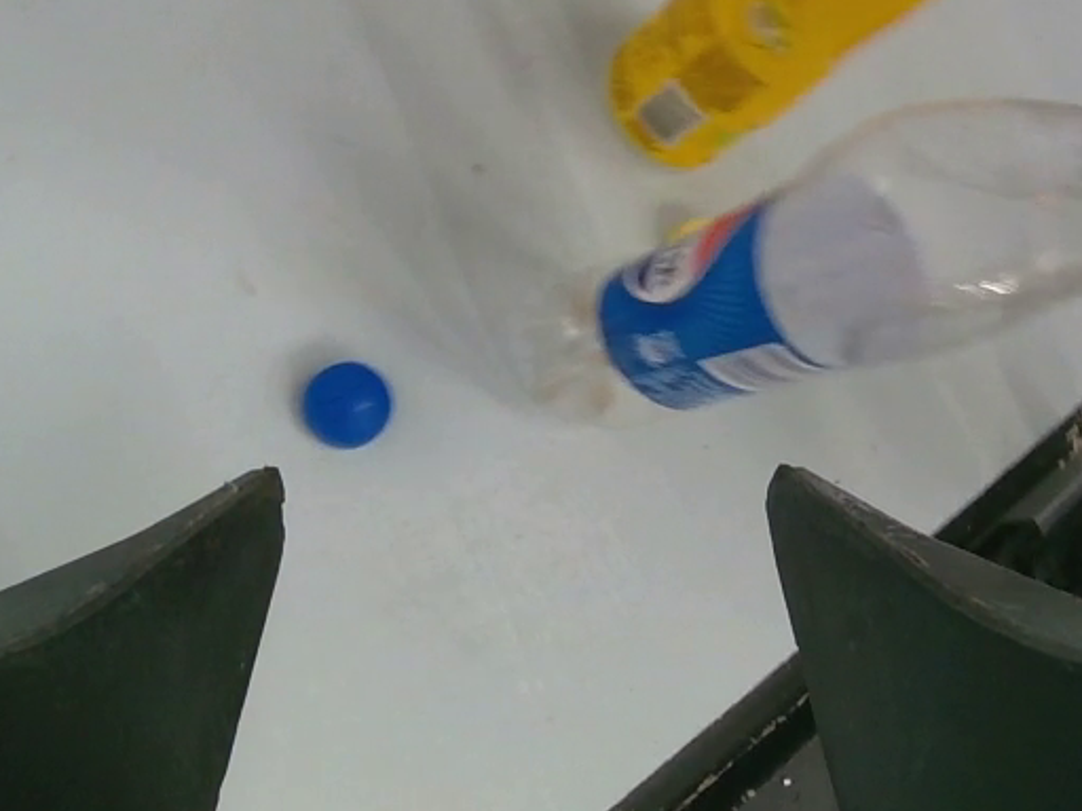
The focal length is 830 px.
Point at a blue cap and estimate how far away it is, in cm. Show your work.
Location: (347, 404)
Endpoints: (304, 428), (385, 382)
Span in the image = √((385 − 304)² + (428 − 382)²) = 93 px
True span ≈ 3.2 cm
Distance from the camera = focal length × true span ÷ span in the image = 830 × 3.2 ÷ 93 = 28.6 cm
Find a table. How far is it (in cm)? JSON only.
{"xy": [106, 129], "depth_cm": 27.7}
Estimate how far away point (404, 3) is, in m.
0.33
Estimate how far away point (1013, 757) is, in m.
0.07
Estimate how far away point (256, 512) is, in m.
0.14
